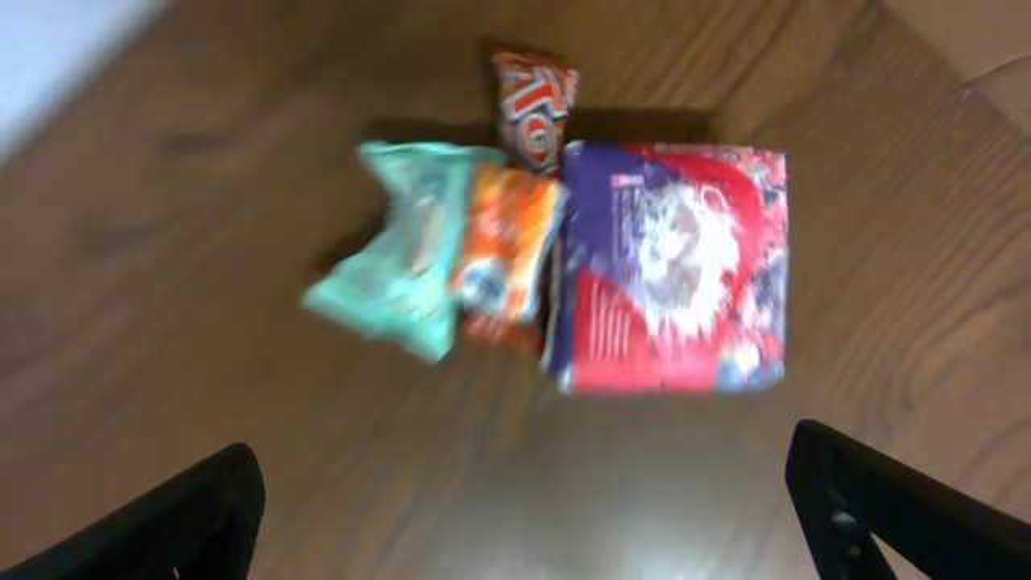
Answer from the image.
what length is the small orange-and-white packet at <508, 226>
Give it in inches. Approx. 2.9 in.
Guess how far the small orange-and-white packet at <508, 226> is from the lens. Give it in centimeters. Approx. 25.9 cm.
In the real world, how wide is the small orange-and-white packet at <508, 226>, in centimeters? Approx. 4.3 cm.
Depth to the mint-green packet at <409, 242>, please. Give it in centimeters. Approx. 28.5 cm.
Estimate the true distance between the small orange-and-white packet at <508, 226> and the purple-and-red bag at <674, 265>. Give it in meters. Approx. 0.086 m.
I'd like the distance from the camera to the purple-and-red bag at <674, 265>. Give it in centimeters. Approx. 26.4 cm.
